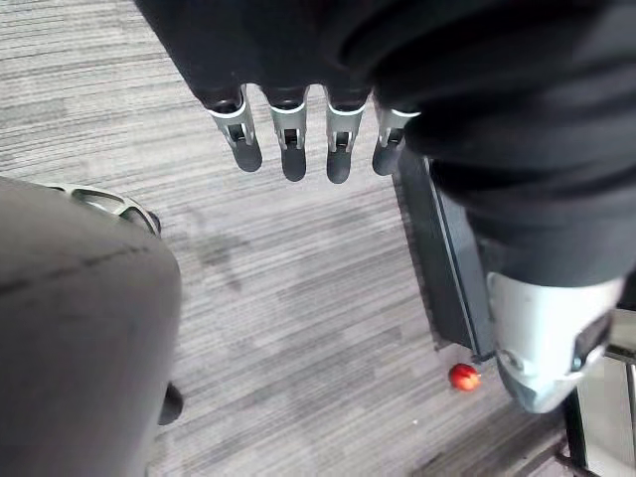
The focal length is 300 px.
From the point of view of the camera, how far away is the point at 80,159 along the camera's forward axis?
49.8cm

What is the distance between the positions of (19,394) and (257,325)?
1.805ft

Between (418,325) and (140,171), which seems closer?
(140,171)

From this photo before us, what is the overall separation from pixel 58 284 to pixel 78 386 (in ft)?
0.11

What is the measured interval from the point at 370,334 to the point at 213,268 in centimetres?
38.3

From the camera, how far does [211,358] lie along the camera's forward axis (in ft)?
1.92

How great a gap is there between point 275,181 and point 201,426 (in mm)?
497

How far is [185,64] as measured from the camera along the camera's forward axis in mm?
80

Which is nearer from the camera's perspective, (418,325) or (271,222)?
(271,222)

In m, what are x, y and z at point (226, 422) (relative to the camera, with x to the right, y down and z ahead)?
(-0.203, 0.348, 0.603)

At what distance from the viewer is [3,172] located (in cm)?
46.5

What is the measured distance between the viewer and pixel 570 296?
0.07m

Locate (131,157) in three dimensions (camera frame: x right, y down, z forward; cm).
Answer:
(-33.8, -15.4, 52.1)

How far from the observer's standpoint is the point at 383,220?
710 millimetres

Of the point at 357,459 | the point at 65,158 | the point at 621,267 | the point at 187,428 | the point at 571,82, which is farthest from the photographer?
the point at 357,459

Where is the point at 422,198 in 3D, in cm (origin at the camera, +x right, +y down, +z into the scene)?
(20.3, -10.6, 65.4)

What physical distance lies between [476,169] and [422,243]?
692 millimetres

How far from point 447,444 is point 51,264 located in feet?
3.13

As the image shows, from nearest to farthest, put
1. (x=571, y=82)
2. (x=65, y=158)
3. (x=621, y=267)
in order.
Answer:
1. (x=571, y=82)
2. (x=621, y=267)
3. (x=65, y=158)

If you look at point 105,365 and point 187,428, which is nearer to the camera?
point 105,365

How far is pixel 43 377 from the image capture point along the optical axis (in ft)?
0.29

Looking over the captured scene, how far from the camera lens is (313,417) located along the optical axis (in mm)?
674

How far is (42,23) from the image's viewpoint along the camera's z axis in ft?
1.54
